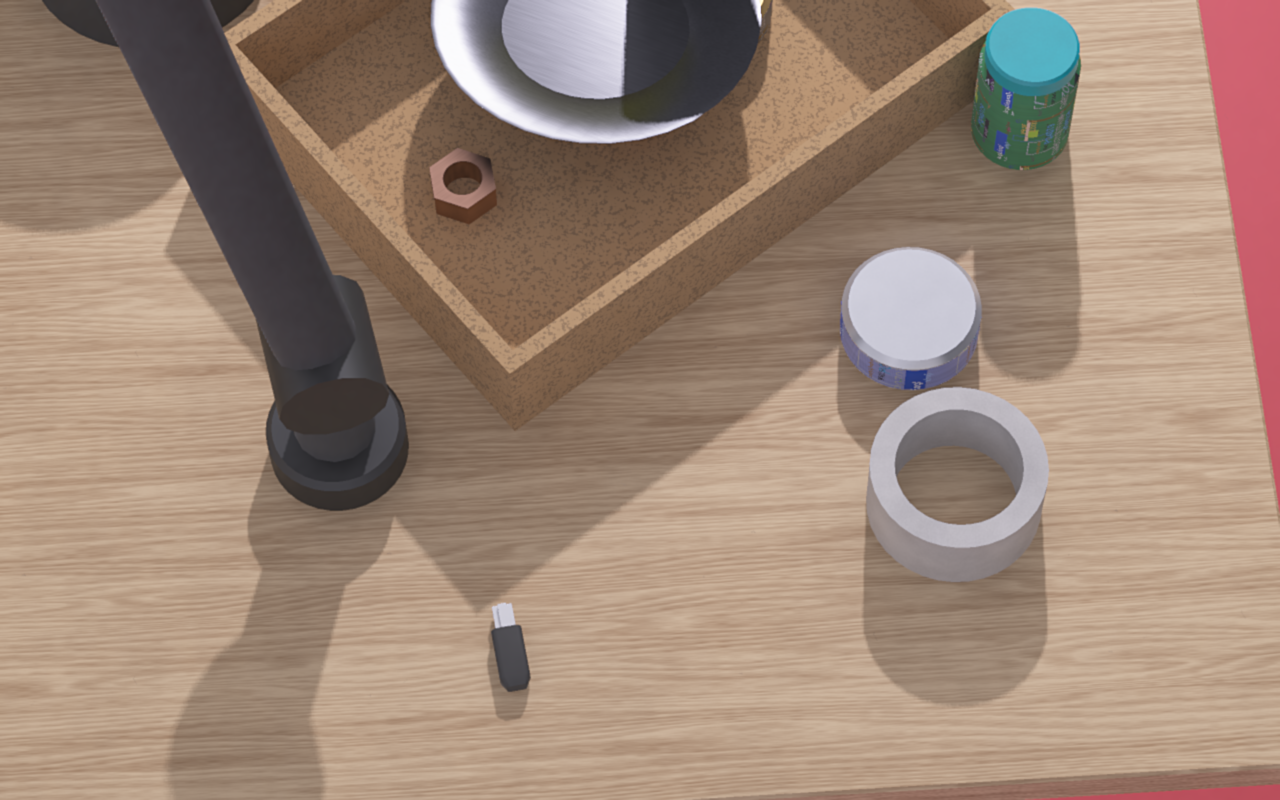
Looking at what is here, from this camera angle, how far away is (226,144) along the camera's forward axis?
1.79 m

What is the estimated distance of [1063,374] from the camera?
85.70 inches

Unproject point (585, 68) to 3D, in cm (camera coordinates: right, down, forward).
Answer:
(-3.4, -20.6, 221.7)

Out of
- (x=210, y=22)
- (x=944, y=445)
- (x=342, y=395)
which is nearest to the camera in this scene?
(x=210, y=22)

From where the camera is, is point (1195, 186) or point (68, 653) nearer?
point (68, 653)

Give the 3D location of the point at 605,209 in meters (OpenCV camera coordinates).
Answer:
(-0.022, -0.119, 2.231)

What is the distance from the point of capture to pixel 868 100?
2.18 m

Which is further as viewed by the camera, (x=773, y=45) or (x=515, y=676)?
(x=773, y=45)

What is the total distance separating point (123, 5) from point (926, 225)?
706mm

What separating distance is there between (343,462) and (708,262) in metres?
0.26

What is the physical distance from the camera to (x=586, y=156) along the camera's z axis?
7.378ft

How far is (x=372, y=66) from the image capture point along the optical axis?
2281 millimetres

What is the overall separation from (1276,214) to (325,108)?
1.02 meters

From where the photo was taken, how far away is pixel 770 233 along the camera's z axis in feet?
7.23

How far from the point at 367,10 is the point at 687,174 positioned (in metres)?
0.23

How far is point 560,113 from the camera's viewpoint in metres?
2.19

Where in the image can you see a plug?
(509, 649)

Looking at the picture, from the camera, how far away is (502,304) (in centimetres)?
220.0
